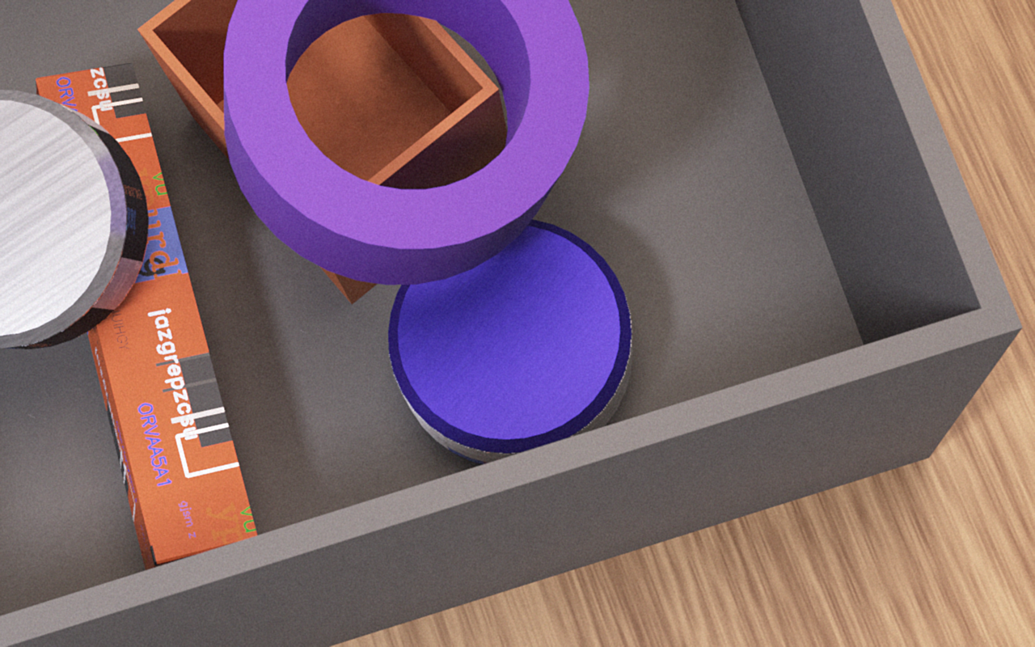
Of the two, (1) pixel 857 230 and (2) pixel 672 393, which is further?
(2) pixel 672 393

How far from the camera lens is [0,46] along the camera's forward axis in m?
0.715

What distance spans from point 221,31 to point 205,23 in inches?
0.48

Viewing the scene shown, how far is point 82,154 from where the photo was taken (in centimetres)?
59.5

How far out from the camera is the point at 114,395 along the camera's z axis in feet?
2.032

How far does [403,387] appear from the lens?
2.076ft

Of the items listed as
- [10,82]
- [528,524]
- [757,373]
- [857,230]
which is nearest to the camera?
[528,524]

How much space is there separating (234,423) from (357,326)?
0.057 m

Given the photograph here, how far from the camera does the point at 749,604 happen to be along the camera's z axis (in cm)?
63.9

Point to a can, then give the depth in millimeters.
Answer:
[514,347], 631 millimeters

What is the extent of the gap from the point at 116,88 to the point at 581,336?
0.191 metres

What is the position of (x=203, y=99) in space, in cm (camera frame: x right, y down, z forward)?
(-10.6, -7.6, 61.7)

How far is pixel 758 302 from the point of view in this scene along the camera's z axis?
0.666m

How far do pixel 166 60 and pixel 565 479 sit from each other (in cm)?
22.6

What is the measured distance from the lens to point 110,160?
1.962ft

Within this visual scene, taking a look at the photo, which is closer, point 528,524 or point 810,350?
point 528,524

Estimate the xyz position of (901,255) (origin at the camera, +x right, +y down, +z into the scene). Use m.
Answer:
(0.117, -0.021, 0.560)

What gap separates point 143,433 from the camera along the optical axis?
0.617 m
